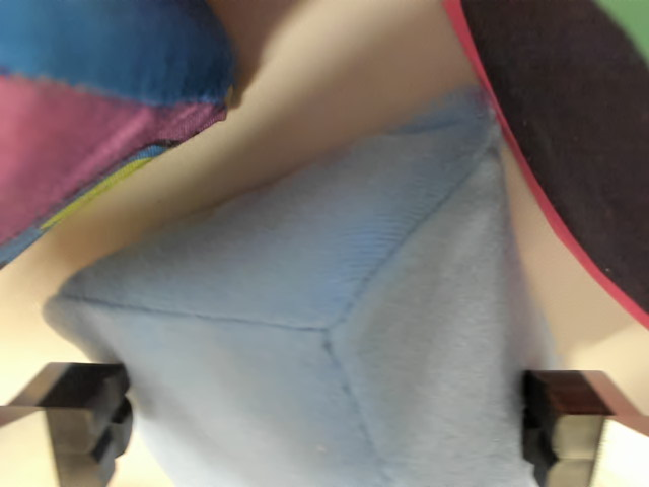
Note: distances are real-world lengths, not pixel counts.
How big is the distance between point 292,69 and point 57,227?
0.065 m

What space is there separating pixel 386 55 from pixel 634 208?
0.201 feet

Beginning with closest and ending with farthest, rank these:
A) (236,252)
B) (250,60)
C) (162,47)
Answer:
(162,47), (236,252), (250,60)

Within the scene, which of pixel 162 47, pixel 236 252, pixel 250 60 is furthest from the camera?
pixel 250 60

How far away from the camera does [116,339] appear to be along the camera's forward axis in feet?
0.312

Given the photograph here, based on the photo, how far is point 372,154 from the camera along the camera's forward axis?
95mm

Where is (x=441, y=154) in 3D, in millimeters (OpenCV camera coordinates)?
(20, -16, 93)

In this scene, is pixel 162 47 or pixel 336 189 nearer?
pixel 162 47

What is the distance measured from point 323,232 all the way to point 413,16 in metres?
0.051

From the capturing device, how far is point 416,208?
86 mm

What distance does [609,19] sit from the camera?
0.045 m

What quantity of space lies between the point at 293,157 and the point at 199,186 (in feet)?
0.073

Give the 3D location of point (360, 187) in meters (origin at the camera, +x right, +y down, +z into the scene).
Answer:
(0.005, -0.010, 0.088)

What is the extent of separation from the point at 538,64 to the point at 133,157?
0.196ft

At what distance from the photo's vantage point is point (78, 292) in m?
0.097

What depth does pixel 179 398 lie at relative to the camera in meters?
0.094

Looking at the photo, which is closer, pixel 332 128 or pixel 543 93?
pixel 543 93

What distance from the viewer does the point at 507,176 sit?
113 mm

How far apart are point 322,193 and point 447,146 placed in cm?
2.5

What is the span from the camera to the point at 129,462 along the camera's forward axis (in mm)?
138

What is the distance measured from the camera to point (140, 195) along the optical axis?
0.380 ft

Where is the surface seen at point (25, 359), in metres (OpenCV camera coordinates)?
(-0.077, 0.029, 0.130)

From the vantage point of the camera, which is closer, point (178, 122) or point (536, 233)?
point (178, 122)
